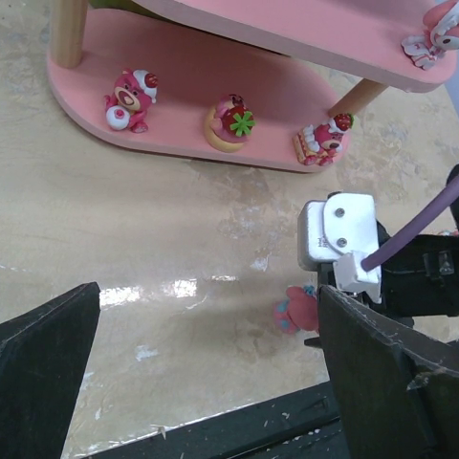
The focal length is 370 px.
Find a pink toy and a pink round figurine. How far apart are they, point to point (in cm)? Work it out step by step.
Pink toy: at (135, 93), depth ≈ 34.0 cm
Pink round figurine: at (457, 23), depth ≈ 29.8 cm
Gap across the image ≈ 27.4 cm
Depth gap = 34.0 - 29.8 = 4.2 cm
Total distance = √(gap across the image² + depth gap²) = √(27.4² + 4.2²) = 27.7 cm
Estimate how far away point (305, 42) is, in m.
0.28
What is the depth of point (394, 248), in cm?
19.4
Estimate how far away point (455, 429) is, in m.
0.06
